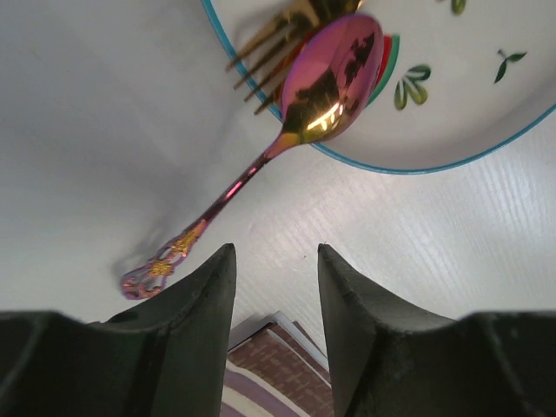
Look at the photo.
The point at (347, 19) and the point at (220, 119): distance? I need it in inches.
About 2.5 inches.
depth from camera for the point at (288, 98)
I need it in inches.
About 5.0 inches.
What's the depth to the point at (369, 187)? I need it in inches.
About 7.1 inches.
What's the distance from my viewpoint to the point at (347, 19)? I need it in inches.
About 4.8 inches.
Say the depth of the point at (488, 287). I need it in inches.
About 10.0 inches.
